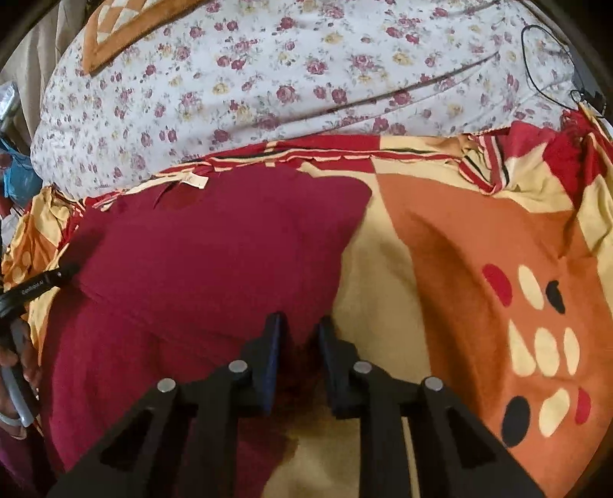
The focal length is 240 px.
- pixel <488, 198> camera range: 172 mm
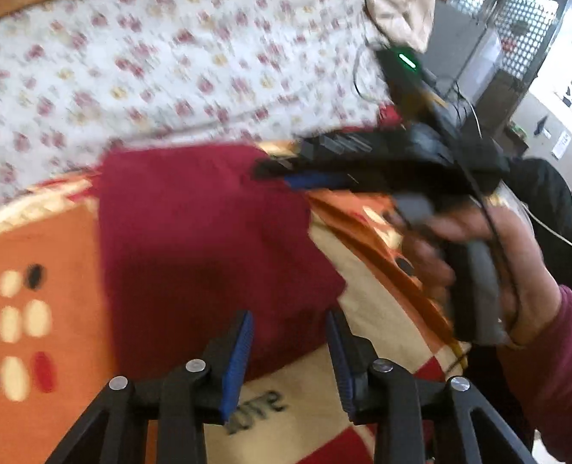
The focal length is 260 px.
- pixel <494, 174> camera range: 112 mm
